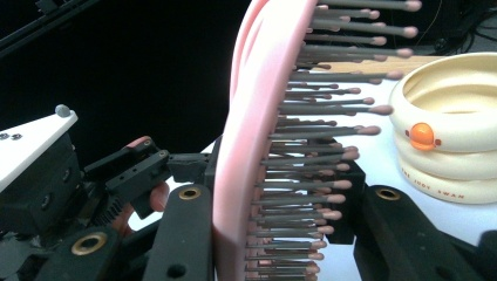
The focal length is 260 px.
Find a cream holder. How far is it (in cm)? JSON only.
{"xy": [444, 96], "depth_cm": 24.5}
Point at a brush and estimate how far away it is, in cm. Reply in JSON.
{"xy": [281, 42], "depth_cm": 5.5}
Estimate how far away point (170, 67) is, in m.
1.04
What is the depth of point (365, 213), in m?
0.07
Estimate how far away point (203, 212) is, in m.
0.07
